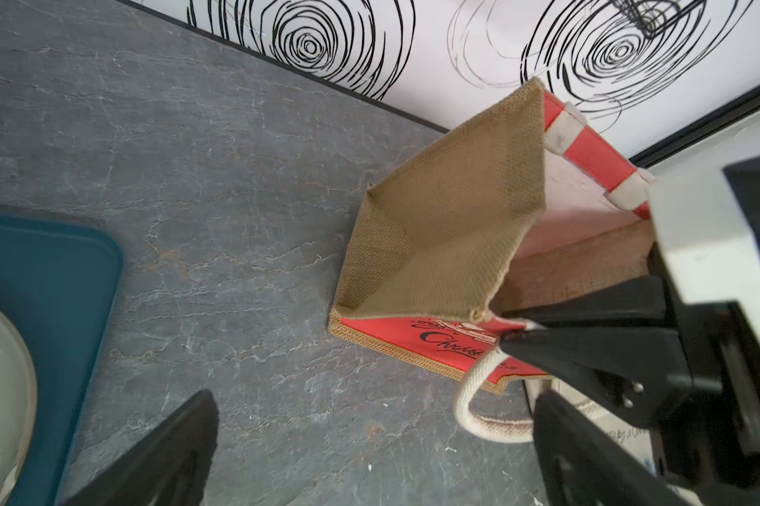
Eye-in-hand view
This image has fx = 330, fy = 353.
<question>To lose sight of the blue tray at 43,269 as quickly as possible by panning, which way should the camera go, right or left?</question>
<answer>right</answer>
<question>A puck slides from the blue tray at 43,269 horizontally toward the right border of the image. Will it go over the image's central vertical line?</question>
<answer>yes</answer>
